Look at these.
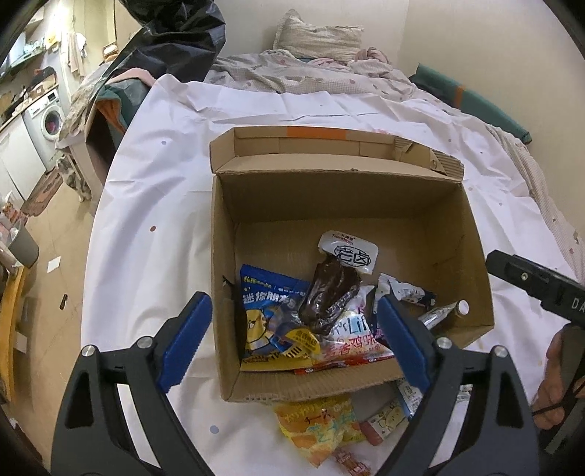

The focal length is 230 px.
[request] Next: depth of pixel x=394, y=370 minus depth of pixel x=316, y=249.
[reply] Around -4.5 in.
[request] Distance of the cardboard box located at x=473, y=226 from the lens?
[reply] Around 7.8 in.
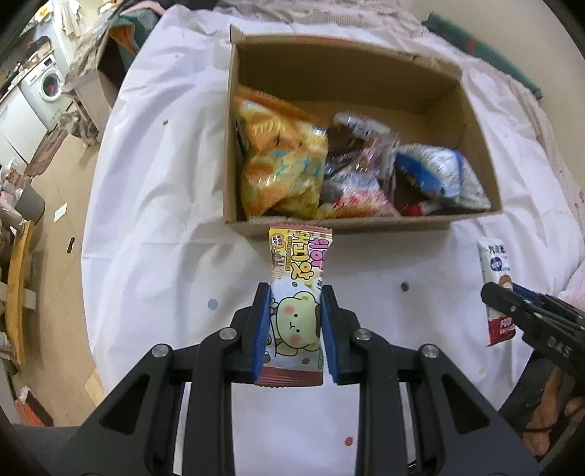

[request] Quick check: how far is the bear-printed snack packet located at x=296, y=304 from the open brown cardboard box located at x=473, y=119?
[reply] Around 11.2 in.
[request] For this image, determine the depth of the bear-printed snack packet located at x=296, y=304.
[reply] Around 4.3 in.
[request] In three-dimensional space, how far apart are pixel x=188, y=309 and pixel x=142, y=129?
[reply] Around 10.6 in.
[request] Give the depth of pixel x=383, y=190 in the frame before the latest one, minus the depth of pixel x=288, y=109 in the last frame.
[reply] 2.5 in.
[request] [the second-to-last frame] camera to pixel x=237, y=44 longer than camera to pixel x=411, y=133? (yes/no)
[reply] Yes.
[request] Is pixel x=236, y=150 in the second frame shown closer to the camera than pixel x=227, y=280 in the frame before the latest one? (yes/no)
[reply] Yes.
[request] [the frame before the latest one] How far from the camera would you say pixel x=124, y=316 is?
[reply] Around 8.5 in.
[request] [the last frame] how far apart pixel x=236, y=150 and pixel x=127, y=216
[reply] Around 7.1 in.
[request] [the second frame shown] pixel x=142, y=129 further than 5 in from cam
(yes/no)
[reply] Yes.
